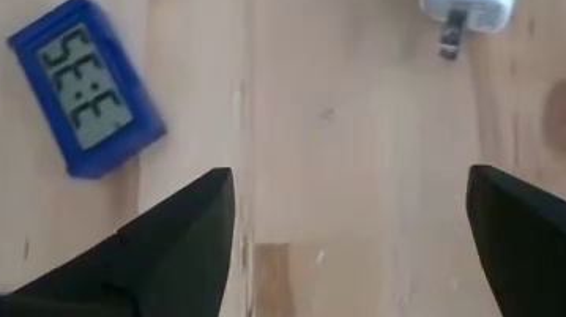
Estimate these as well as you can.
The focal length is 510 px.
How deep is the blue digital clock relative to the fingertips, in the gripper's pointing direction, in mm?
76 millimeters or so.
Would the gripper have to move left or right to meet the blue digital clock?
For the blue digital clock, it's left.
